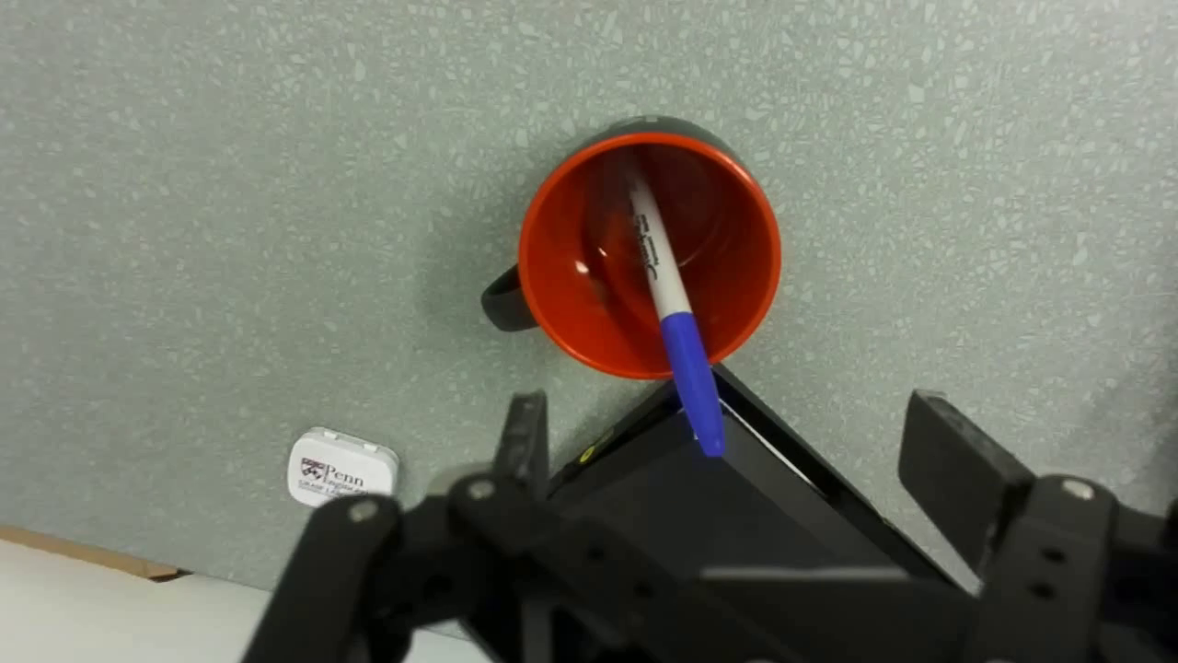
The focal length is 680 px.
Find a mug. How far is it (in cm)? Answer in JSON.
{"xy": [574, 291], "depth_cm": 27.5}
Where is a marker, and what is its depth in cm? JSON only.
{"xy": [673, 307], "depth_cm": 24.1}
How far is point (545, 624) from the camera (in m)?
0.097
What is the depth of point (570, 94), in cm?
28.9
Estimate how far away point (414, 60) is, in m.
0.290
